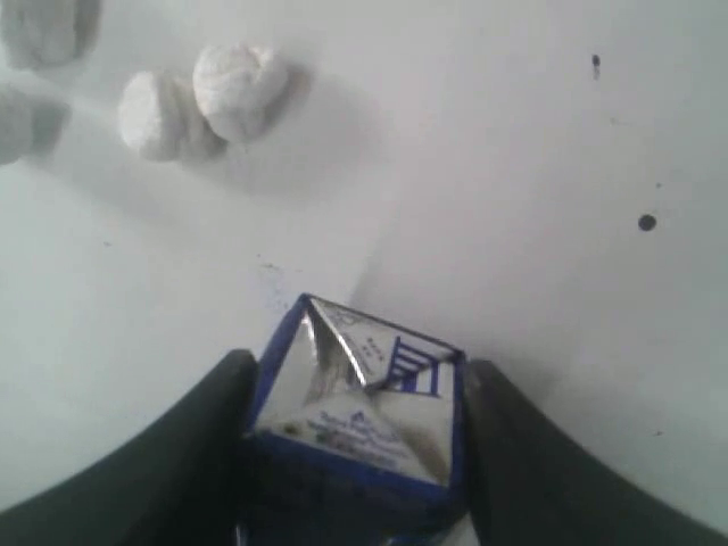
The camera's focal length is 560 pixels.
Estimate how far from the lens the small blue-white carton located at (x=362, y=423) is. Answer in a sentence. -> From the lens, the small blue-white carton located at (x=362, y=423) is about 9.7 centimeters away.
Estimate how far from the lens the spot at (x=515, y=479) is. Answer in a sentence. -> From the lens, the spot at (x=515, y=479) is about 8.5 centimeters away.
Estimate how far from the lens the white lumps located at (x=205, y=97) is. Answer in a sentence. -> From the lens, the white lumps located at (x=205, y=97) is about 12.9 centimeters away.
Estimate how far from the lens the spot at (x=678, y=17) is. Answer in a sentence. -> From the lens, the spot at (x=678, y=17) is about 12.8 centimeters away.
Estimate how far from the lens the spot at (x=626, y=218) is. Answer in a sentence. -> From the lens, the spot at (x=626, y=218) is about 14.2 centimeters away.
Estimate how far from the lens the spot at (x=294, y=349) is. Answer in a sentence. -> From the lens, the spot at (x=294, y=349) is about 10.5 centimeters away.
